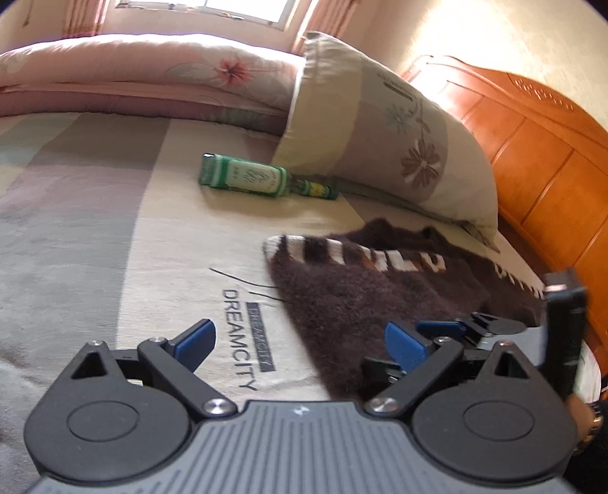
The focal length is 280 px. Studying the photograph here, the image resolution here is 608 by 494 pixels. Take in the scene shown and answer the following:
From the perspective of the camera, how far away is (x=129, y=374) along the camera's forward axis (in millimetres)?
82

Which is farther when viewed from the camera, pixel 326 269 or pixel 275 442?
pixel 326 269

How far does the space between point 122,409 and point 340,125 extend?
49.7 cm

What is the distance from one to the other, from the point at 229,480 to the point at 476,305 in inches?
16.54

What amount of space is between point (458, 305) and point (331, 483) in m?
0.376

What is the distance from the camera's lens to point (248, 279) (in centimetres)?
28.6

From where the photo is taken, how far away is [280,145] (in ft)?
1.528

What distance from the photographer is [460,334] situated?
238 millimetres

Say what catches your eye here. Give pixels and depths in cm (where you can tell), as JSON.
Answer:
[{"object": "flowered pillow", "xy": [399, 137], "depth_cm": 48.7}, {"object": "striped bedsheet", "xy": [95, 228], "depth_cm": 25.2}, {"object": "green glass bottle", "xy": [262, 179]}, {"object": "orange wooden headboard", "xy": [532, 133]}, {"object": "folded pink quilt", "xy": [144, 76], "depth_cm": 44.8}, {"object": "fuzzy dark brown sweater", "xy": [365, 300], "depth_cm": 28.3}]

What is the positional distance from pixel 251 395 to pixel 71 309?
6.69 inches

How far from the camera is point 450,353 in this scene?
8.2cm

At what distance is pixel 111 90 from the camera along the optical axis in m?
0.446

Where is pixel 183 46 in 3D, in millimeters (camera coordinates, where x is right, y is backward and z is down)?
(-248, -440, -443)

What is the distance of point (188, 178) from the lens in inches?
15.31

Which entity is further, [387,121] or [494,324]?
[387,121]

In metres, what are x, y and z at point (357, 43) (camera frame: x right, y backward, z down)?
(0.461, -1.788, -1.725)

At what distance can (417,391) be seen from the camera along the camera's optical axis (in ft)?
0.210

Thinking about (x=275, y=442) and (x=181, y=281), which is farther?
(x=181, y=281)
